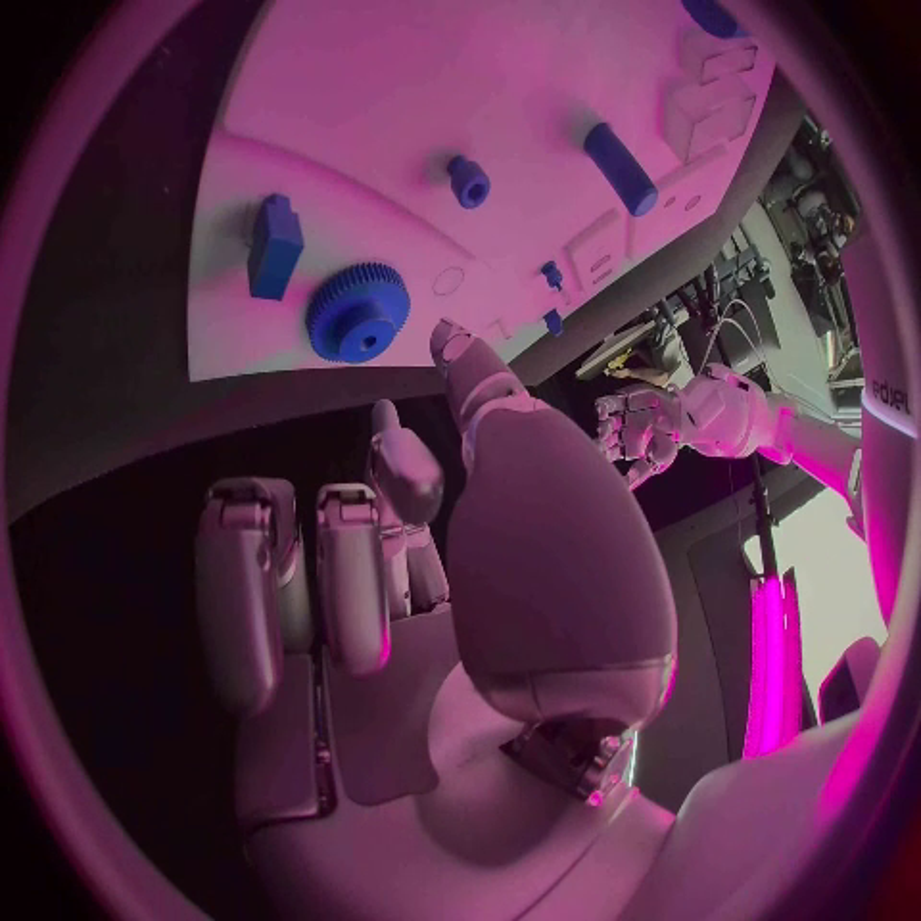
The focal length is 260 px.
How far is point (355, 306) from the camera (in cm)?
11.9
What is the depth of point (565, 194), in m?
0.12
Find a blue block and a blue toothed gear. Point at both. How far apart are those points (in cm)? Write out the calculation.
Blue block: pixel (277, 250), depth ~ 6.0 cm
Blue toothed gear: pixel (354, 317), depth ~ 11.9 cm
Offset in the image plane ~ 0.7 cm
Depth offset = 11.9 - 6.0 = 5.9 cm
Distance = sqrt(offset in the image plane**2 + depth offset**2) = sqrt(0.7**2 + 5.9**2) = 5.9 cm
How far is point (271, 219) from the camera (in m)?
0.06
